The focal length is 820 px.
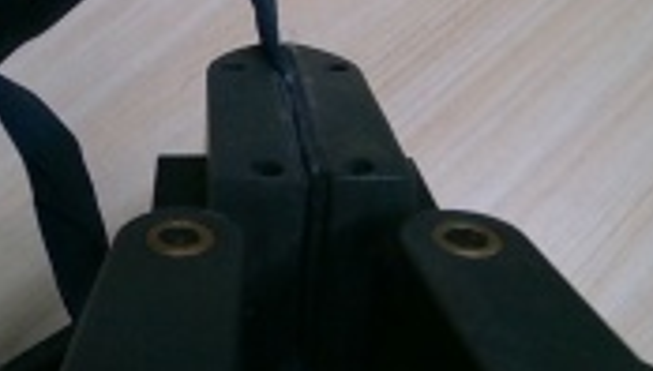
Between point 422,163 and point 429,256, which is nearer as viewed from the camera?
point 429,256

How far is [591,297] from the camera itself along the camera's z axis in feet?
0.735

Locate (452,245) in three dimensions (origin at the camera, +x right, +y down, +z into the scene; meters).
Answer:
(0.012, 0.006, 0.081)

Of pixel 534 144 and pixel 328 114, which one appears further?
pixel 534 144

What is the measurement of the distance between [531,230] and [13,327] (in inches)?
5.19

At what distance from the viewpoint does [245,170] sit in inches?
3.48

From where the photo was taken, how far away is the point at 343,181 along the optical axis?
3.45 inches

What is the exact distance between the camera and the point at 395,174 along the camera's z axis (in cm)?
8.9

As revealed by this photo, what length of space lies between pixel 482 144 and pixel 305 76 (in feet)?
0.369

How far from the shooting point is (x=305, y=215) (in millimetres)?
89

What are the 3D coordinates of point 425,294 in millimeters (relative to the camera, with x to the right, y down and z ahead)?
(8, 9, 75)

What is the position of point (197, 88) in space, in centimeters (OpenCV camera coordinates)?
(-3.2, -2.4, 19.6)

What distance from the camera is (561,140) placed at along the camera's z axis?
0.766 ft

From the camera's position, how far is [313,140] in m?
0.096

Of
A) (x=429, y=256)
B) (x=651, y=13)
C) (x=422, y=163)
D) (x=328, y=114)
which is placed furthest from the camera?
(x=651, y=13)

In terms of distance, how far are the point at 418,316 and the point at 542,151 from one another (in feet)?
0.532

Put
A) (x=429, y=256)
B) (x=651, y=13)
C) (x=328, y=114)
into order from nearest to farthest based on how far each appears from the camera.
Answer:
(x=429, y=256) → (x=328, y=114) → (x=651, y=13)

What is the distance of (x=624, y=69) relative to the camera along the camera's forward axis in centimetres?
24.9

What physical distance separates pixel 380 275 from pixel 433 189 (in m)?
0.129

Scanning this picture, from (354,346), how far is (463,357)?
0.99 inches

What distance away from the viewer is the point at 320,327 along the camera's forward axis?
9.1 cm
